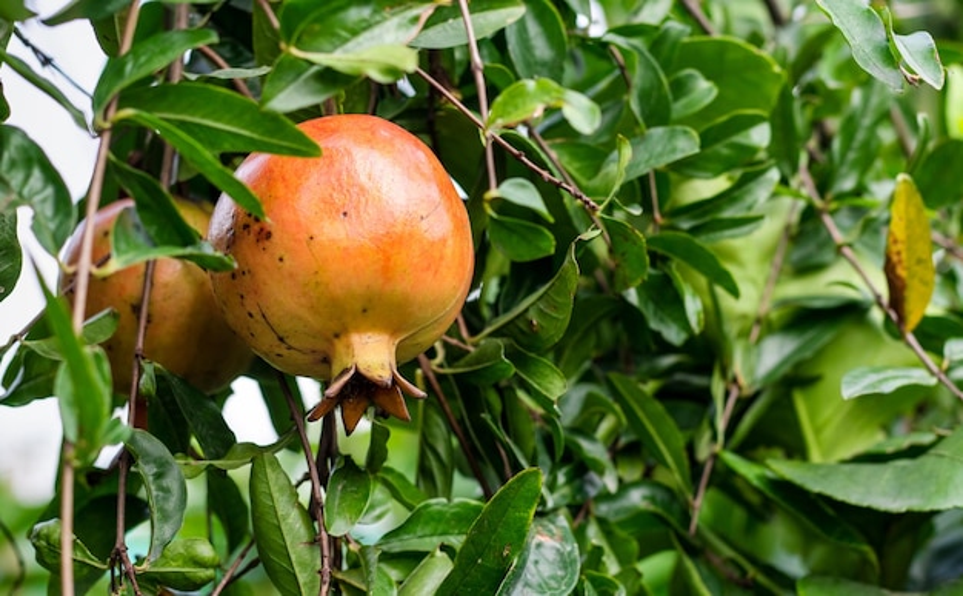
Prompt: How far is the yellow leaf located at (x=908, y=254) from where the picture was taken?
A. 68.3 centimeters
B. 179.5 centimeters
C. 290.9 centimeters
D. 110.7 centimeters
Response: A. 68.3 centimeters

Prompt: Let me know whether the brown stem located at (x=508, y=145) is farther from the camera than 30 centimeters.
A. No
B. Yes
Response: B. Yes

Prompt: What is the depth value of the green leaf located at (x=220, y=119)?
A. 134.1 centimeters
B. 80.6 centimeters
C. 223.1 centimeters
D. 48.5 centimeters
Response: D. 48.5 centimeters

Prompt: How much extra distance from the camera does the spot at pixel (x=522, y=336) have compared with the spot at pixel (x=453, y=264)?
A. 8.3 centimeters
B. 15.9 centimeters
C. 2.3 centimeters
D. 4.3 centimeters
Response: A. 8.3 centimeters

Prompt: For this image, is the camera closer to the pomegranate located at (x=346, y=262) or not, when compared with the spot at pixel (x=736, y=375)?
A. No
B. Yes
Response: B. Yes

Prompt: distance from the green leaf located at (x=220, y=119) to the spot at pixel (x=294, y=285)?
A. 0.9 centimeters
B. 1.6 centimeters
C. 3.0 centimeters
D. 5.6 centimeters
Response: D. 5.6 centimeters

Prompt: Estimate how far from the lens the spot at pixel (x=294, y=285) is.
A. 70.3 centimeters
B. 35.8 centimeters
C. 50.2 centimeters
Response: C. 50.2 centimeters

